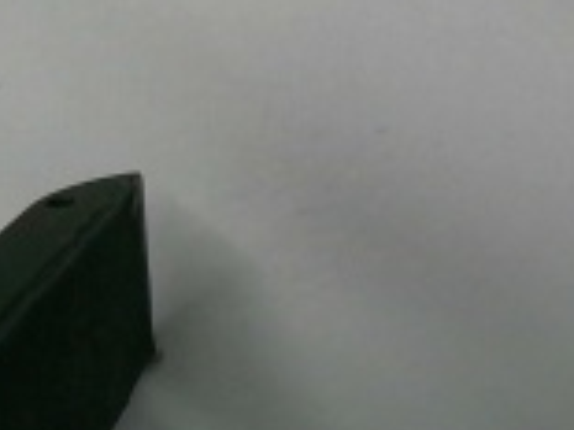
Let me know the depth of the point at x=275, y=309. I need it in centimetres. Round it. The point at x=275, y=309 sits about 9 centimetres away.
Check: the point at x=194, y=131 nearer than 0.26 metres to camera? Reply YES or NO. YES
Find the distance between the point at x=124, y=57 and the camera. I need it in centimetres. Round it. Roughly 12 centimetres from the viewpoint.
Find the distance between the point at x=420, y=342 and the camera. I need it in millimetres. Looks like 91 millimetres.
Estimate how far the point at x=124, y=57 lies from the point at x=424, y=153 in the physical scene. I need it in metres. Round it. roughly 0.05 metres
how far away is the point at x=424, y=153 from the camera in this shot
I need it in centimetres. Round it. The camera is 10 centimetres from the point at x=424, y=153.
